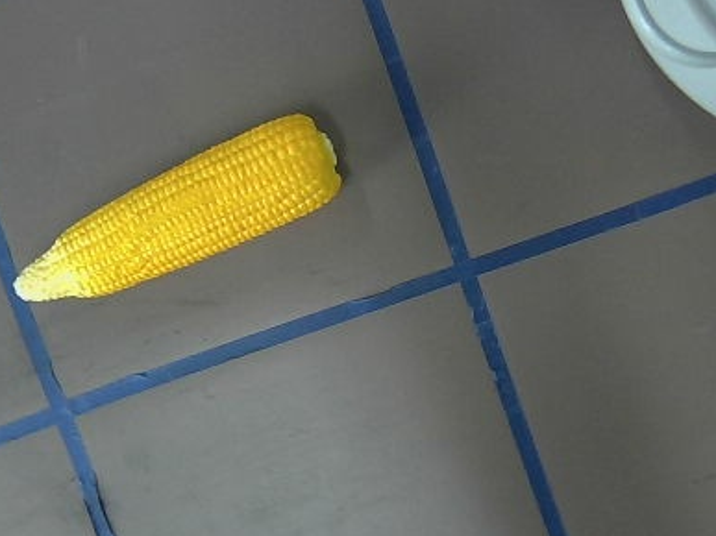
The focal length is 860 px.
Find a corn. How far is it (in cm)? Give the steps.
Pixel: (261, 180)
Opposite edges: (18, 292), (332, 147)
Size in pixels = √((332 − 18)² + (292 − 147)²) = 346 px
Actual size ≈ 18.3 cm
Distance from the camera = focal length × actual size ÷ size in pixels = 860 × 18.3 ÷ 346 = 45.5 cm
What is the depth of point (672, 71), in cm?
41.7
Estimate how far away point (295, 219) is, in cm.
44.6
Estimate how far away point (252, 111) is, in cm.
46.9
